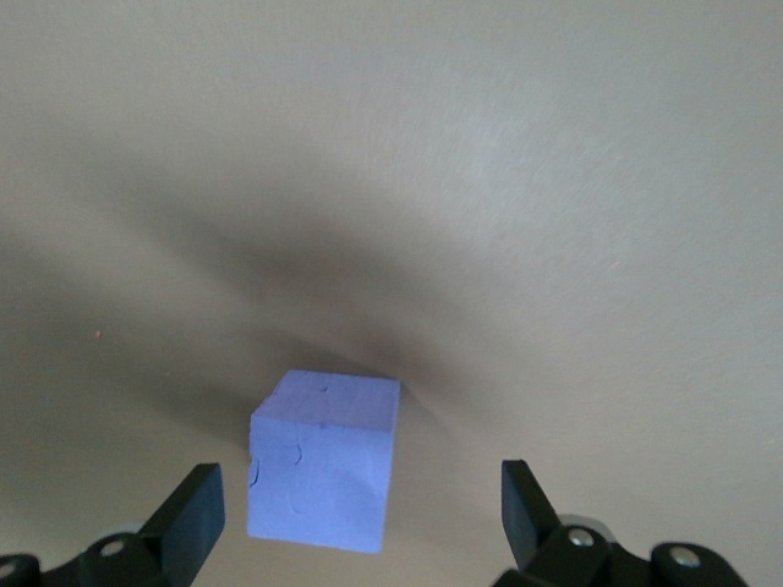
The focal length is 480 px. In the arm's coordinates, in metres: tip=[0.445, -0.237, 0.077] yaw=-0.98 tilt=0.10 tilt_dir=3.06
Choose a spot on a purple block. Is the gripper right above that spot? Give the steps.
Purple block: pixel (322, 433)
Going straight down, the gripper lands at: (372, 421)
Error right in the picture ≈ -0.021 m
Error up in the picture ≈ -0.003 m
Picture right, in the arm's axes = (cos(yaw), sin(yaw)) = (cos(-0.98), sin(-0.98)) = (0.557, -0.830)
Picture up, in the arm's axes = (-sin(yaw), cos(yaw)) = (0.830, 0.557)
Move = error right × picture right + error up × picture up = -0.021 × (0.557, -0.830) + (-0.003) × (0.830, 0.557) = (-0.014, 0.016) m
New position = tip + move = (0.445, -0.237) + (-0.014, 0.016) = (0.431, -0.221) m
Distance to move = √((-0.014)² + 0.016²) = 0.021 m
Lined up (within 0.02 m)? 0.021 ≥ 0.02, so no
